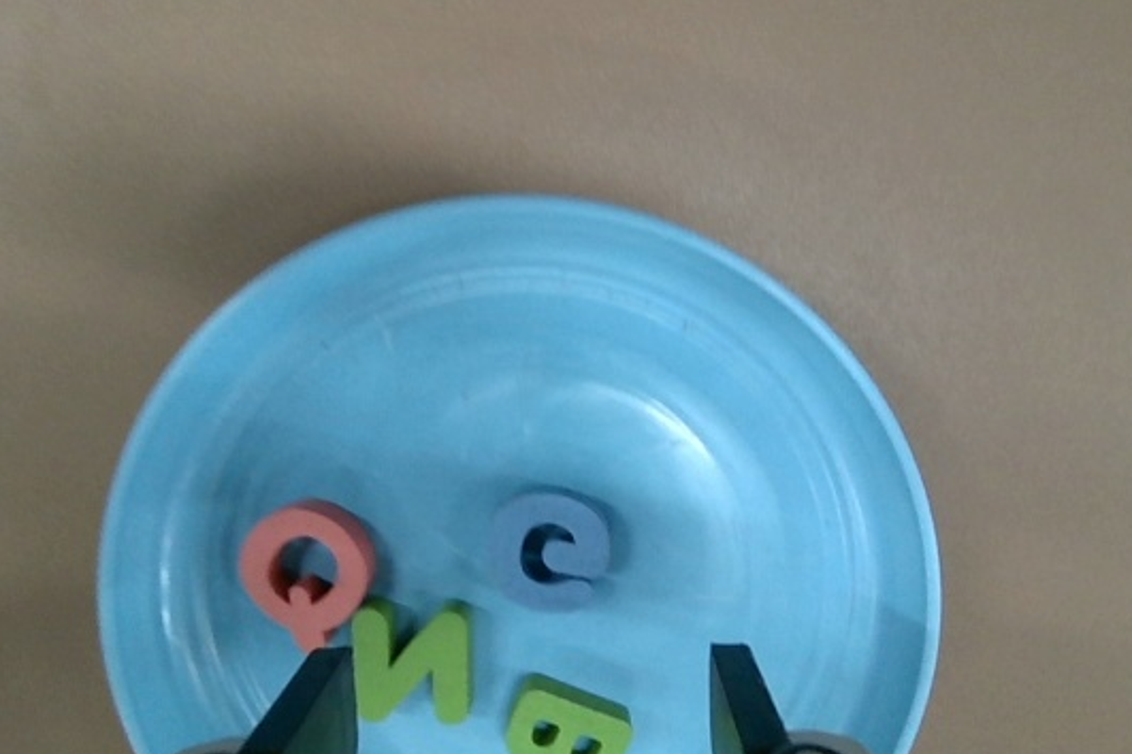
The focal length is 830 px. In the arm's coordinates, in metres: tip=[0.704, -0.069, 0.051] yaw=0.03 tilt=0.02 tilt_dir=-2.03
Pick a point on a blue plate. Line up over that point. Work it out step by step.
Blue plate: at (538, 333)
Where the gripper would land: (541, 595)
Offset right in the image ≈ 0.001 m
Offset up in the image ≈ 0.066 m
Image right, in the arm's axes = (cos(yaw), sin(yaw)) = (cos(0.03), sin(0.03)) = (1.000, 0.030)
Image up, in the arm's axes = (-sin(yaw), cos(yaw)) = (-0.030, 1.000)
Move = offset right × image right + offset up × image up = 0.001 × (1.000, 0.030) + 0.066 × (-0.030, 1.000) = (-0.001, 0.066) m
Goal = tip + move = (0.704, -0.069) + (-0.001, 0.066) = (0.703, -0.003) m
Distance to move = √((-0.001)² + 0.066²) = 0.066 m
Already lined up (within 0.02 m)? 0.066 ≥ 0.02, so no
